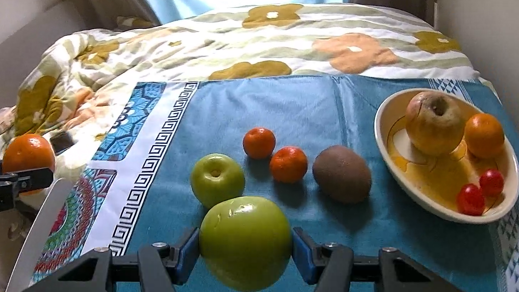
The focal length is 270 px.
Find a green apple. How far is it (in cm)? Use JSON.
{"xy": [244, 242], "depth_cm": 11.7}
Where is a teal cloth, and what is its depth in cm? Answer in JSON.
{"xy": [311, 120], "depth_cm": 33.3}
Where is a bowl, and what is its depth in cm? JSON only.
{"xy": [382, 135], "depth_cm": 26.8}
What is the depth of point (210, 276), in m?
0.230
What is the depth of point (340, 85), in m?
0.371
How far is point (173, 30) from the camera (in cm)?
110.6
